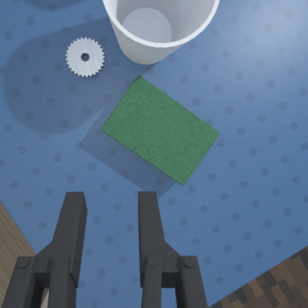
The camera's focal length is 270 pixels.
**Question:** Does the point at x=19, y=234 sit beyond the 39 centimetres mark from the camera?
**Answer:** yep

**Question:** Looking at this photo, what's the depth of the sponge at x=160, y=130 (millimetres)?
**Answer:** It's 277 millimetres away.

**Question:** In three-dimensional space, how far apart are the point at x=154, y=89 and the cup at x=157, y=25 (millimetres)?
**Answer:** I'd say 77 millimetres.

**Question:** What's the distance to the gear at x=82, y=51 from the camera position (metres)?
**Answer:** Close to 0.278 metres.

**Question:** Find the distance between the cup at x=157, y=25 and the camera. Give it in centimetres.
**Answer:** It's about 29.2 centimetres away.

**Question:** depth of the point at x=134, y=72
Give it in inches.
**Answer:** Maybe 11.7 inches.

